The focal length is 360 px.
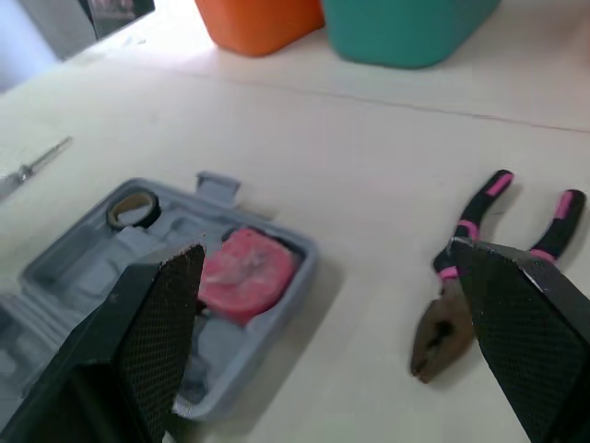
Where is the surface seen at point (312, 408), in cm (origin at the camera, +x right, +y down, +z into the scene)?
(0.9, 9.0, 17.3)

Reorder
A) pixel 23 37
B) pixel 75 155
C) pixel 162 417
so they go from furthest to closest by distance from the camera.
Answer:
pixel 23 37
pixel 75 155
pixel 162 417

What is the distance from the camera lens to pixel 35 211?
0.357 metres

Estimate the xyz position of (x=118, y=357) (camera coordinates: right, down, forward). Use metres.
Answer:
(-0.028, 0.021, 0.056)

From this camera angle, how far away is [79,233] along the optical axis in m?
0.291

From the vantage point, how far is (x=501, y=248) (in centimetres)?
8.3

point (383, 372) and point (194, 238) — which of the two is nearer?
point (383, 372)

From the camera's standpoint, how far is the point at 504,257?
76 mm

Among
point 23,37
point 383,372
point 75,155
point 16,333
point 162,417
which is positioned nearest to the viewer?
point 162,417

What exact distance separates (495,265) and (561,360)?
2.4cm

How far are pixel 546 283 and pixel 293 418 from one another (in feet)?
0.463

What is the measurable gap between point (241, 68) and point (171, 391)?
1.541 ft

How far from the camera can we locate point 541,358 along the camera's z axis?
0.065 metres

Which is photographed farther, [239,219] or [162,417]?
[239,219]

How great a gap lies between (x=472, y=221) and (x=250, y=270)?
0.137m

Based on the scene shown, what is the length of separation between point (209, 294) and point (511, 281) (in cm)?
16.7

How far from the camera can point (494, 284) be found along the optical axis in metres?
0.080

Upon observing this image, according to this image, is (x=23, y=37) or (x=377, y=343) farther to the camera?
(x=23, y=37)

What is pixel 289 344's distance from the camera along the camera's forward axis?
197 millimetres

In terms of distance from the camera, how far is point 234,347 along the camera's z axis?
0.650 feet

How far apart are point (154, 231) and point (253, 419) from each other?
0.547ft

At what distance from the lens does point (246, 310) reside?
19.7 cm

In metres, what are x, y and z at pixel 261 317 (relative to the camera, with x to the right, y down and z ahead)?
(-0.018, 0.051, 0.196)
